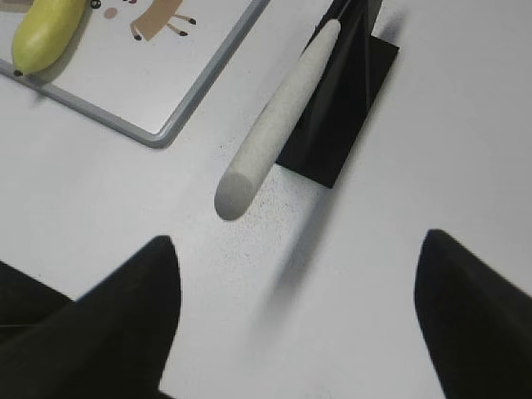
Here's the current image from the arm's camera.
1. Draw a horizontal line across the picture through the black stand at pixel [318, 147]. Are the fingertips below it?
Yes.
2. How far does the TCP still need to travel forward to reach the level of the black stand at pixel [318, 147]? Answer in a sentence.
The axial distance from the jaws to the black stand at pixel [318, 147] is 0.259 metres.
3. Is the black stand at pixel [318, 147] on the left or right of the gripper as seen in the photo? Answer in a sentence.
Relative to the end effector, the black stand at pixel [318, 147] falls on the right.
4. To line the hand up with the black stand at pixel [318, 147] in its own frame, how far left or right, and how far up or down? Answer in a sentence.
The sideways and vertical offset from the gripper's axis to the black stand at pixel [318, 147] is 0.018 metres right and 0.067 metres down.
